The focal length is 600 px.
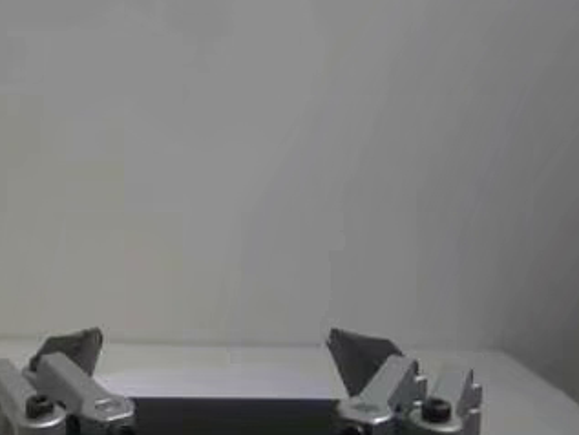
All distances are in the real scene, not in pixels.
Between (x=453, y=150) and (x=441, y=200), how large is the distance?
0.052m

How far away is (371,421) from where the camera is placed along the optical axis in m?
0.152

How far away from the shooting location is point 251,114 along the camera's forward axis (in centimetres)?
62.6

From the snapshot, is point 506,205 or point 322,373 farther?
point 506,205

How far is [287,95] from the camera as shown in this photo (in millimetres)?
626

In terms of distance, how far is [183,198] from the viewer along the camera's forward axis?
0.629 m

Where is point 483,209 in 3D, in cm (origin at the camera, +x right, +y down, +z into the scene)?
(19.6, -0.9, 66.0)

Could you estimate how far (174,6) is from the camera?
1.986 ft

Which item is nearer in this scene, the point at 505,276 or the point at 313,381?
the point at 313,381

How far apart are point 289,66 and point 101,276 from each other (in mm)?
301

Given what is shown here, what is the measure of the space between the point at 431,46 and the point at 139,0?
30.4 centimetres

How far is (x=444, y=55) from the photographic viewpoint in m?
0.634

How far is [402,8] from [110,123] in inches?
12.72

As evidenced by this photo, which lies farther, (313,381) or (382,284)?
(382,284)

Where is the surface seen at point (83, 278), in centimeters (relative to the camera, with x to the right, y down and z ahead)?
(-22.6, 6.7, 63.1)

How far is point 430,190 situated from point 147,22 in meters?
0.343

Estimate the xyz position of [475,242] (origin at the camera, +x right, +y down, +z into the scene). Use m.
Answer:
(0.189, 0.025, 0.663)

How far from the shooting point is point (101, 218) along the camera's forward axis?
625 millimetres

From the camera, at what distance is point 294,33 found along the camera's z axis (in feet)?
2.029

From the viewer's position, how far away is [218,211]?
634mm

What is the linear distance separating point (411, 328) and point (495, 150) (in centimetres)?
20.3
